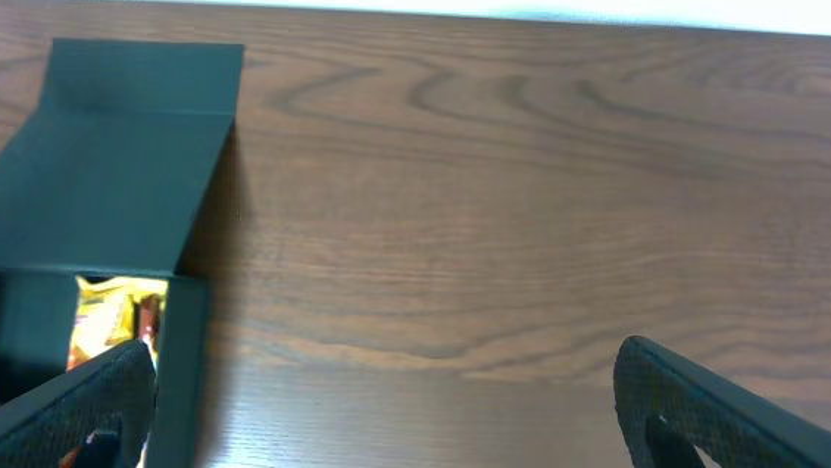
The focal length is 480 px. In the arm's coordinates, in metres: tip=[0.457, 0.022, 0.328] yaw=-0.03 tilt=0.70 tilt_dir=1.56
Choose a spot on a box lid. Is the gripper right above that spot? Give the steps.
Box lid: at (83, 200)
Spot straight below the gripper: (385, 342)
Error right in the picture ≈ -0.250 m
Error up in the picture ≈ 0.111 m
Picture right, in the arm's axes = (cos(yaw), sin(yaw)) = (cos(-0.03), sin(-0.03)) = (1.000, -0.030)
Picture up, in the arm's axes = (-sin(yaw), cos(yaw)) = (0.030, 1.000)
Move = error right × picture right + error up × picture up = -0.250 × (1.000, -0.030) + 0.111 × (0.030, 1.000) = (-0.247, 0.118) m
Goal = tip + move = (0.457, 0.022) + (-0.247, 0.118) = (0.210, 0.140) m
Distance to move = √((-0.247)² + 0.118²) = 0.274 m
Lined up (within 0.02 m)? 0.274 ≥ 0.02, so no
